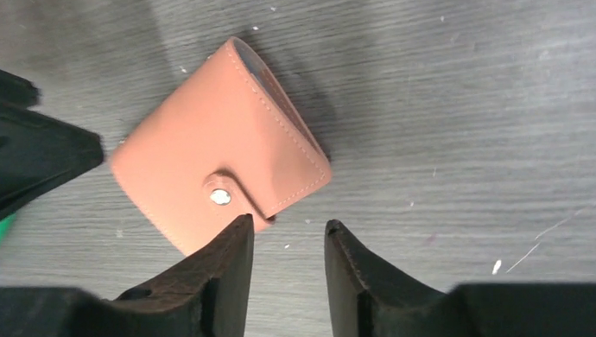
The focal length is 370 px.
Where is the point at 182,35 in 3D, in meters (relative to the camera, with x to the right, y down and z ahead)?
(-0.056, -0.064, 0.181)

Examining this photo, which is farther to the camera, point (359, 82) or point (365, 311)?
point (359, 82)

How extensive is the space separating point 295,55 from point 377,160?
6.2cm

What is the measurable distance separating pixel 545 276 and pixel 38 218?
1.084ft

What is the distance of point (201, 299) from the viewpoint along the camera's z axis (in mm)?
70

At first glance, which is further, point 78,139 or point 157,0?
point 157,0

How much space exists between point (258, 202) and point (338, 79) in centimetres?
6.8

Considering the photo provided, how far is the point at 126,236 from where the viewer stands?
0.254 metres

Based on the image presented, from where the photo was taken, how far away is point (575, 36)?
5.42 inches

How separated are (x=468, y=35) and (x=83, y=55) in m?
0.191

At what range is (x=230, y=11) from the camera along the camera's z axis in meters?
0.170

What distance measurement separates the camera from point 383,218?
0.192m

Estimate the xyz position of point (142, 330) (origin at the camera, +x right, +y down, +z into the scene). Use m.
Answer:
(-0.019, 0.020, 0.045)

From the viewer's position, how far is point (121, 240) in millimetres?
257

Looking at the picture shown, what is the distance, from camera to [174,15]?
0.585ft

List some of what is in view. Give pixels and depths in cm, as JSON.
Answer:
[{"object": "holder", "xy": [218, 155], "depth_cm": 17.5}]

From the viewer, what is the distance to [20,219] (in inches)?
11.02

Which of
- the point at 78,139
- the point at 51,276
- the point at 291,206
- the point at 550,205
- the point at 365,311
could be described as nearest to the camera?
the point at 365,311
